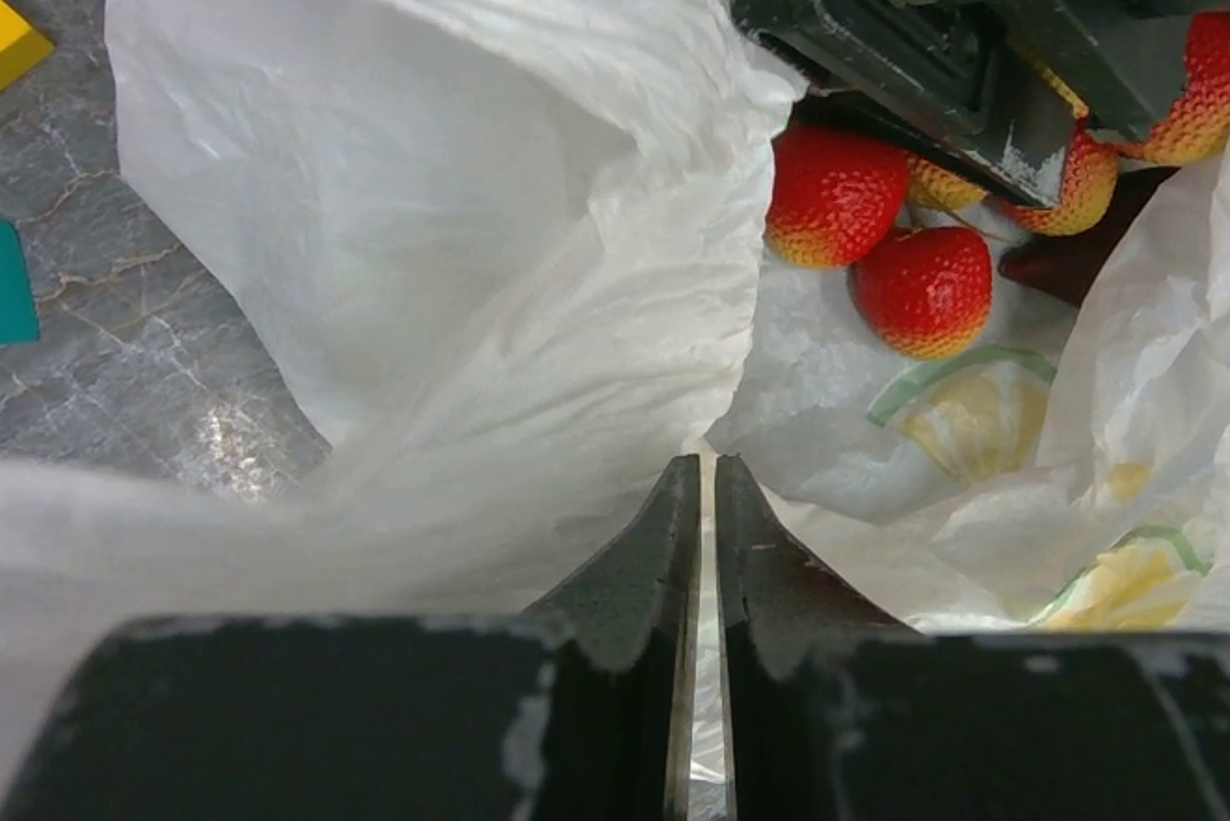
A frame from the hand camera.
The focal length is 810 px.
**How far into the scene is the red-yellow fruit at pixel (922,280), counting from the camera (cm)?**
The red-yellow fruit at pixel (922,280) is at a depth of 21.2 centimetres.

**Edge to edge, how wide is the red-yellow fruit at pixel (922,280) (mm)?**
The red-yellow fruit at pixel (922,280) has a width of 36 millimetres.

